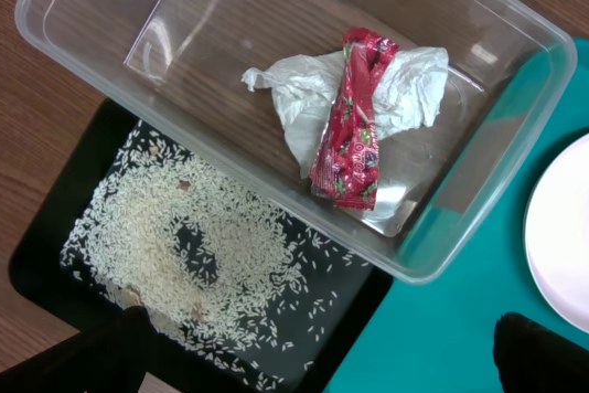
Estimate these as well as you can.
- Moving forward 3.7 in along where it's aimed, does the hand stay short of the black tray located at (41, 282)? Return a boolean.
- true
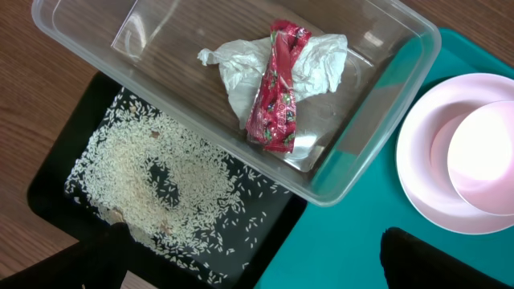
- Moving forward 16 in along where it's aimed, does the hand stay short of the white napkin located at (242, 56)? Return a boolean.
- false
